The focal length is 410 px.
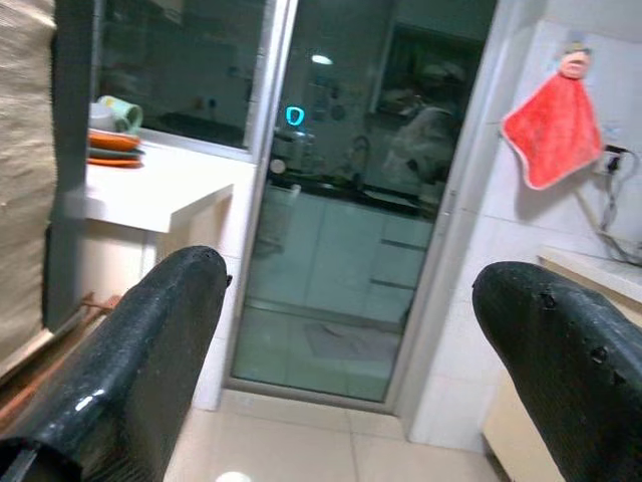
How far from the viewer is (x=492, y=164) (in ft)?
3.172

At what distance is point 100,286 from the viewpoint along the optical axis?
2.096ft

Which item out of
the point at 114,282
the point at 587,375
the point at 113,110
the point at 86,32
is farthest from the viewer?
the point at 113,110

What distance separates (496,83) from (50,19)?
93.9 cm

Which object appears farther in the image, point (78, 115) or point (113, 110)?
point (113, 110)

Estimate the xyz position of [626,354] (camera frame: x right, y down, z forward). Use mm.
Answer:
(47, 19, 60)

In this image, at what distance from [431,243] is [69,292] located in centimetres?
93.9

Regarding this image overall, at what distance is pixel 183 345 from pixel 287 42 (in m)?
1.061

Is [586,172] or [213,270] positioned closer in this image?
[213,270]

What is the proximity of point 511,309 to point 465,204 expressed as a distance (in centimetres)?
102.5

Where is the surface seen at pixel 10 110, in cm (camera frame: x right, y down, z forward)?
(-26.5, -10.2, 34.4)

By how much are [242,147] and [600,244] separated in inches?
36.73

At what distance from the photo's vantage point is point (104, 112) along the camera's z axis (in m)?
0.847

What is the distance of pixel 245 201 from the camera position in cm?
108.9

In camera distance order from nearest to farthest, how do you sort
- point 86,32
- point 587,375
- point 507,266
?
point 587,375 < point 507,266 < point 86,32

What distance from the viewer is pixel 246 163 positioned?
107.0 cm

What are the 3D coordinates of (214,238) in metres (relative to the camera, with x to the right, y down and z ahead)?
(-0.268, 0.019, 1.023)

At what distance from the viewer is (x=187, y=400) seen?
0.267 feet

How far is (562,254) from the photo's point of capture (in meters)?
0.948

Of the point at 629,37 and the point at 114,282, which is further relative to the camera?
the point at 629,37

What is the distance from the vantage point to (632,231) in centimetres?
94.3

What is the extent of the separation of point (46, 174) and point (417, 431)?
1.200 m

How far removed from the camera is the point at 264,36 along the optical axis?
3.311 ft
